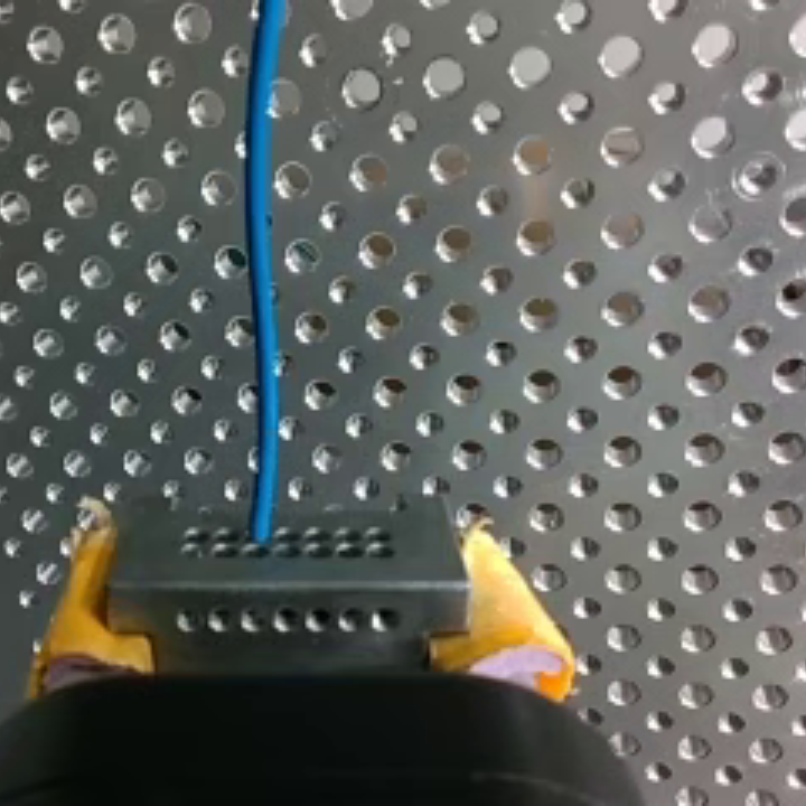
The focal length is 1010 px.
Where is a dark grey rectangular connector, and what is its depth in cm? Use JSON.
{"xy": [327, 599], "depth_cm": 11.3}
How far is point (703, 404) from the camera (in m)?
0.263
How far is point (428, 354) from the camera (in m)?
0.277
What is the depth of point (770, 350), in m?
0.254
